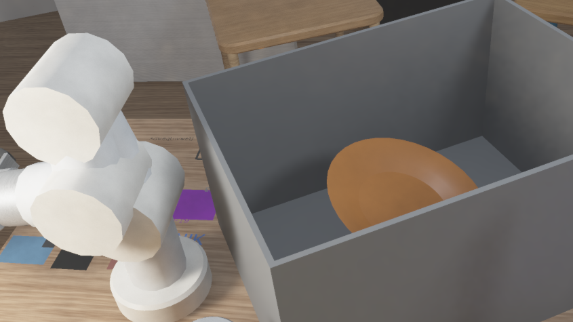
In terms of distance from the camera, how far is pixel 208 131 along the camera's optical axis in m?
0.62

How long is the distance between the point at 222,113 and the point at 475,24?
33.5cm

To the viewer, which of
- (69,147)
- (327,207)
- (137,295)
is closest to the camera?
(69,147)

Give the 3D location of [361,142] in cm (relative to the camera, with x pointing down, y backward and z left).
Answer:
(-2.1, -73.7, -8.7)

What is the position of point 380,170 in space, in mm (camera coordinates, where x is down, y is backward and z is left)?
(11, -734, -108)

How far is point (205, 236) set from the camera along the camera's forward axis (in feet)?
2.70

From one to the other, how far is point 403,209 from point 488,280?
139 millimetres

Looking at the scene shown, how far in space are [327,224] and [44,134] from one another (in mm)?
376

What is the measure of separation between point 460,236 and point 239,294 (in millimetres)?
303

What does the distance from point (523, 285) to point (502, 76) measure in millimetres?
310

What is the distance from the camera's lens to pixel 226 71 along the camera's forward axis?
707 millimetres

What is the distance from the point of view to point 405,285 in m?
0.55

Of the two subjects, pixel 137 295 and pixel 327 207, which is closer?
pixel 137 295

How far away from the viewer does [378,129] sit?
2.735 ft

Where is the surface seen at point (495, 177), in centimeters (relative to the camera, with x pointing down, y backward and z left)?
(2.2, -83.9, -27.6)

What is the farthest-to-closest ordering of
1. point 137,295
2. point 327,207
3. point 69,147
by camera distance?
point 327,207 → point 137,295 → point 69,147

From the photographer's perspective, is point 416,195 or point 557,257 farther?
point 416,195

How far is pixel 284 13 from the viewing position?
1.69 metres

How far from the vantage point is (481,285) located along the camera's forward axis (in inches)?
23.11

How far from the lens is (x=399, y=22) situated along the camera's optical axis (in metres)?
0.75

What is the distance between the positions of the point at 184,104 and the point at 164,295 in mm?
1611

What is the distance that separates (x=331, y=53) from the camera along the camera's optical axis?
741 millimetres
